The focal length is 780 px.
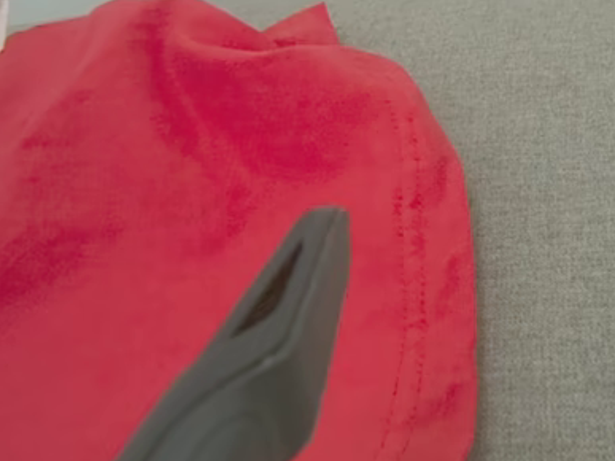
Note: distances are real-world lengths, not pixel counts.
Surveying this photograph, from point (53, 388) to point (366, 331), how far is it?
7.7cm

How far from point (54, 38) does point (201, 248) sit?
176 millimetres

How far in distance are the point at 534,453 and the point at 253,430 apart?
0.091 metres

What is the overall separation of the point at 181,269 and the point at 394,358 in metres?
0.076

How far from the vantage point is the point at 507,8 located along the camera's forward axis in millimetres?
288

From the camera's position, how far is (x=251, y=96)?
23.0cm

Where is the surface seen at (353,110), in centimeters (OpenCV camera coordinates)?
(1.2, -3.2, 21.3)

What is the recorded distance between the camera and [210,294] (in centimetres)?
21.5

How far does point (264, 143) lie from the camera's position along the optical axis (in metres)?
0.232

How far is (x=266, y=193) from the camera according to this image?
0.758ft

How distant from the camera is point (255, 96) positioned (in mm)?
230

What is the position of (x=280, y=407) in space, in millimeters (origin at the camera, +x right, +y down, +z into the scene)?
(-2, 18, 87)

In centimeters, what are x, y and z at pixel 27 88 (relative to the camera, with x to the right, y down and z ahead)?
(-10.3, -5.5, 33.0)

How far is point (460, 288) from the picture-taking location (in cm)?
17.4

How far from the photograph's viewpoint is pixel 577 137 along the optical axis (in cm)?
21.3

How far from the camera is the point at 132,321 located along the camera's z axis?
0.215 metres
